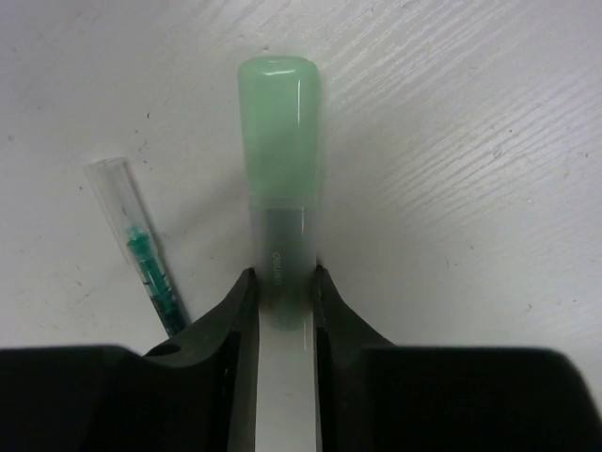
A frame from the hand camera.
Q: Tell me if the spot at (x=568, y=237) is farther away than the spot at (x=365, y=62). (Y/N)
A: Y
Q: distance camera the spot at (x=351, y=46)
Give it in mm. A rough figure will do. Digits only.
A: 116
Q: Along the optical axis, what's the offset from the spot at (x=356, y=56) to the spot at (x=405, y=314), in mm? A rough figure will do. Digits only.
A: 41
Q: How far is the spot at (x=351, y=46) from the spot at (x=332, y=234), in mm? A rough figure will do. Digits only.
A: 66
Q: Give an estimate of the distance between the spot at (x=356, y=56) and the spot at (x=365, y=62). Give it in mm. A rough figure will do. Digits only.
A: 3
